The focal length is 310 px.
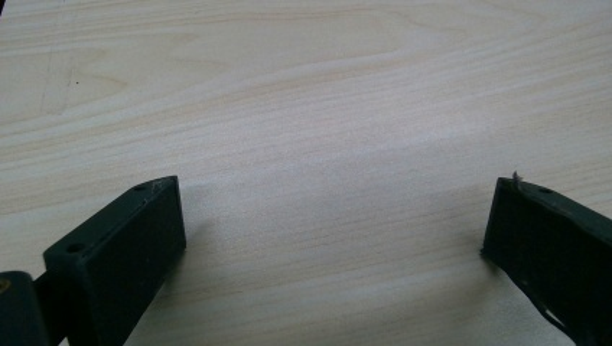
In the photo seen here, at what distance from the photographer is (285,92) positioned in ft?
0.42

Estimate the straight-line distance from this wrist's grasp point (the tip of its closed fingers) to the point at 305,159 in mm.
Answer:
16

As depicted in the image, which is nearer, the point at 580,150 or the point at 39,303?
the point at 39,303

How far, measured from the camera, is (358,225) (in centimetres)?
10.5

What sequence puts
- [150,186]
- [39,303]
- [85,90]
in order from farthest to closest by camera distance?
[85,90], [150,186], [39,303]

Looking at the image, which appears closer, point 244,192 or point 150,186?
point 150,186

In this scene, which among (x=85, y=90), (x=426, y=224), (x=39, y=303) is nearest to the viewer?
(x=39, y=303)

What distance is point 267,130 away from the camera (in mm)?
121

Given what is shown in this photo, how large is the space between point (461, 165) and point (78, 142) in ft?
0.47

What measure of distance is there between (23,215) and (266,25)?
12.2 cm

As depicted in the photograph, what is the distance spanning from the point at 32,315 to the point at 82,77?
0.12 metres

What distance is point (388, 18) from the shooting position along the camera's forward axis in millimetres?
147

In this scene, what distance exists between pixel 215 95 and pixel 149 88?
0.03 m

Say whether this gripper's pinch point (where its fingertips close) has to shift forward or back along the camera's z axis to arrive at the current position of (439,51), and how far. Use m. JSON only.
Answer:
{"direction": "forward", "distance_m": 0.024}

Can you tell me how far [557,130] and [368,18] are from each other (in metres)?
0.09

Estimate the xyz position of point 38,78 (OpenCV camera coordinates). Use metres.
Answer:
(-0.116, -0.041, 0.134)

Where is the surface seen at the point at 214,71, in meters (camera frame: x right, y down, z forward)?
(-0.040, -0.044, 0.135)

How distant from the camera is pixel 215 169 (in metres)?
0.11

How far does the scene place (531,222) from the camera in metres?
0.07

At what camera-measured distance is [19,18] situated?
0.496 ft

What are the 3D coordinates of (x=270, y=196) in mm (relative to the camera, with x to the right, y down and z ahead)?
(-12, 8, 109)

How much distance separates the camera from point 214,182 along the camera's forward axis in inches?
4.41

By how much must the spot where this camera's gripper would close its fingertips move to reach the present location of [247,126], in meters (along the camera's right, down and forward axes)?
(-0.032, -0.026, 0.008)

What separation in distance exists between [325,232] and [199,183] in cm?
4.8

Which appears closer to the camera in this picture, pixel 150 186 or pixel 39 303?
pixel 39 303

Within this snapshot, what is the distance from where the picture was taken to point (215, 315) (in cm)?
9.4

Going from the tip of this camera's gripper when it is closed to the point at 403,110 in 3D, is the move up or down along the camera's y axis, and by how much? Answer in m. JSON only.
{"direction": "up", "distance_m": 0.032}
